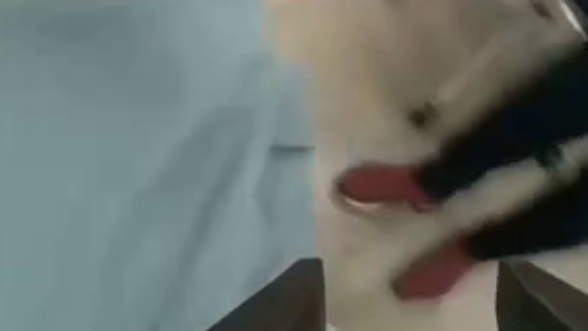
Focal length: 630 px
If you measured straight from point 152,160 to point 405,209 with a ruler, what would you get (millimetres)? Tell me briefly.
Taking depth into account, point 152,160 and point 405,209 are 930mm apart.
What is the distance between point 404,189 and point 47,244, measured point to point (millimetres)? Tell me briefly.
The real-world distance between point 404,189 and point 47,244 is approximately 920mm.
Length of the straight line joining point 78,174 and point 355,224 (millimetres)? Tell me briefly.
The Euclidean distance from point 78,174 to point 355,224 measures 882mm.
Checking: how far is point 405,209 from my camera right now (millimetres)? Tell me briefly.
The camera sees point 405,209 at a depth of 1130mm.
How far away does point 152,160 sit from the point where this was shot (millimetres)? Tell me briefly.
Along the camera's viewing axis, point 152,160 is 241mm out.
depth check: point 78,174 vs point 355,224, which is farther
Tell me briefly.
From the camera's viewpoint, the farther of point 78,174 and point 355,224 is point 355,224.
